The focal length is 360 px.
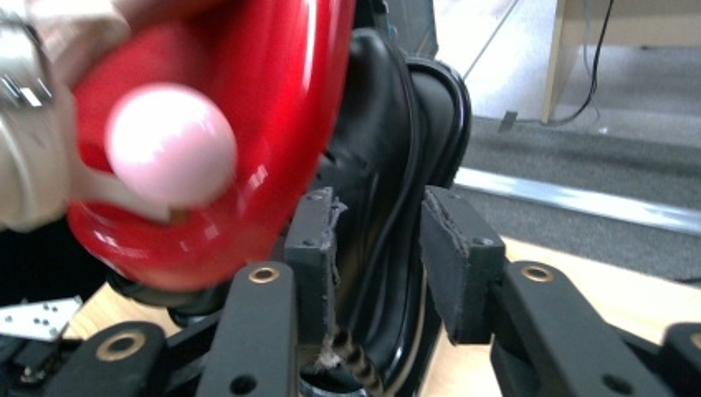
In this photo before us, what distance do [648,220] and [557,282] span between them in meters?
1.340

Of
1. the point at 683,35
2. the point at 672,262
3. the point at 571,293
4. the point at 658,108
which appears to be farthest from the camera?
the point at 658,108

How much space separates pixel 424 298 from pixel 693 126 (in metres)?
1.581

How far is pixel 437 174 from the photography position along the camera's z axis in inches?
11.61

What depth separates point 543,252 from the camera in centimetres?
41.0

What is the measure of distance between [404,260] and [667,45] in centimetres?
135.7

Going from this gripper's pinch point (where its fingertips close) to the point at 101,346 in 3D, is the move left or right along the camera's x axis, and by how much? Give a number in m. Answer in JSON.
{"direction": "left", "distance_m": 0.049}

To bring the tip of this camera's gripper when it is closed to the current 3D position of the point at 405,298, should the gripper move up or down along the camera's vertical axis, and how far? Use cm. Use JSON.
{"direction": "down", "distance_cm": 7.0}

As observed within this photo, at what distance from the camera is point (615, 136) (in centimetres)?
133.7

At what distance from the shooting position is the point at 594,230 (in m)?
1.111

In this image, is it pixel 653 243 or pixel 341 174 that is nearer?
pixel 341 174

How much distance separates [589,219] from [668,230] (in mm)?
198

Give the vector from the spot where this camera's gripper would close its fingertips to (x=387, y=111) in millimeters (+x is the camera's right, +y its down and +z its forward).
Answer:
(21, -73, 165)

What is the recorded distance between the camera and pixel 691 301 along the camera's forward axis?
33.7 centimetres

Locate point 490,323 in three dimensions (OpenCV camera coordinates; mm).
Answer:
(29, 26, 75)

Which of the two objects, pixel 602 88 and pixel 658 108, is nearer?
pixel 658 108

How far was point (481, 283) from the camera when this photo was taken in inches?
2.92

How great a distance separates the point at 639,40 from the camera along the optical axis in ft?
3.694

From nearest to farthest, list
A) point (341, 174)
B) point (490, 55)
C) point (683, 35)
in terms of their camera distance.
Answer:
point (341, 174), point (683, 35), point (490, 55)

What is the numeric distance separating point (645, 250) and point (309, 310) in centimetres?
129.4

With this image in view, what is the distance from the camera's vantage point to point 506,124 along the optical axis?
5.023 ft

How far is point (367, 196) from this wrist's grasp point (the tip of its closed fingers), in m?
0.149

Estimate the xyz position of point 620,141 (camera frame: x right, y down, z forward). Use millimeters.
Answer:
(1001, -209, 1316)

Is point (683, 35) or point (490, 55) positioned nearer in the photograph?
point (683, 35)

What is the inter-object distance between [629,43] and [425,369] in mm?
1323

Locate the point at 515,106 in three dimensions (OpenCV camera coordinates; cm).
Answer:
(73.8, -40.8, 159.8)

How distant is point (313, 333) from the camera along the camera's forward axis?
2.98 inches
